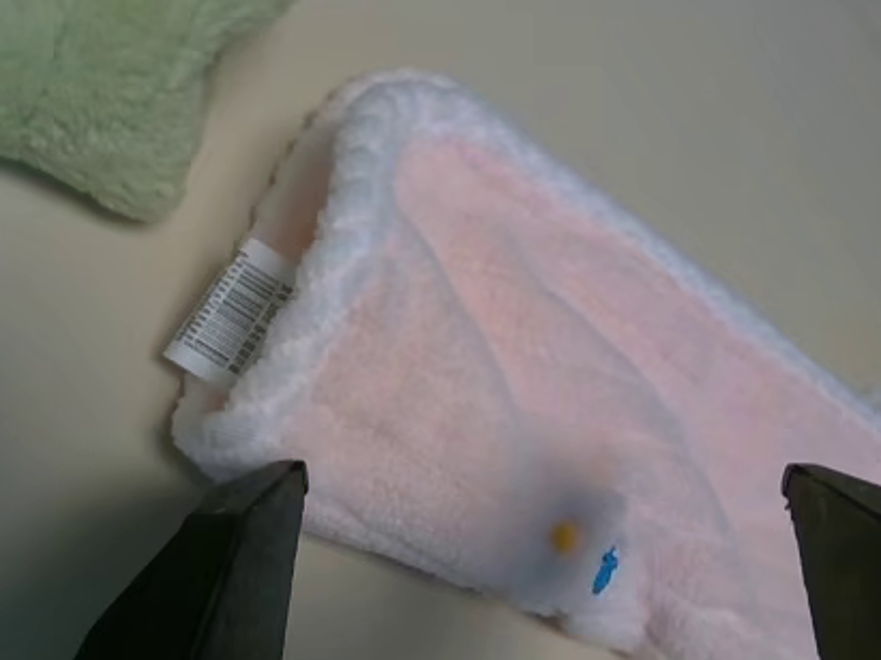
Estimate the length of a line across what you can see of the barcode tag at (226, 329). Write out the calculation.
Physical span ≈ 2.5 cm
Opposite edges: (195, 373), (280, 255)
Apparent span = √((280 − 195)² + (373 − 255)²) = 145 px
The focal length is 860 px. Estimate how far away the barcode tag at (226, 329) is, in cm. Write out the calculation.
Distance = focal length × physical span / apparent span = 860 × 2.5 / 145 = 14.8 cm
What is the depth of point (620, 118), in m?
0.268
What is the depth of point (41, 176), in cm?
14.4
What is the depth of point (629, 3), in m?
0.295
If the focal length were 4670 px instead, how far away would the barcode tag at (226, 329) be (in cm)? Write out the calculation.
Distance = focal length × physical span / apparent span = 4670 × 2.5 / 145 = 80.5 cm
